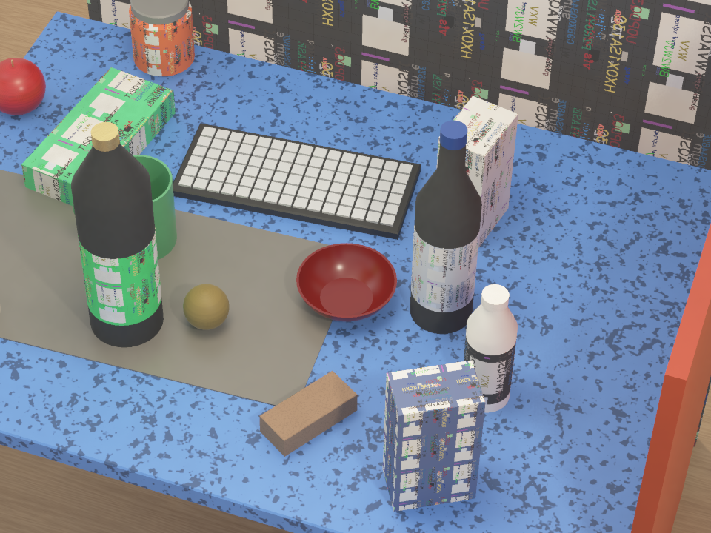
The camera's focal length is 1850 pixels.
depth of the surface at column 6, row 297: 2.25 meters
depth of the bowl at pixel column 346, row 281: 2.27 meters
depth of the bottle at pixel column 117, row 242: 2.07 meters
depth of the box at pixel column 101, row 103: 2.43 meters
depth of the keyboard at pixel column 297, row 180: 2.38 meters
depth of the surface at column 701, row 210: 2.37 meters
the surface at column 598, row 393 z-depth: 2.17 meters
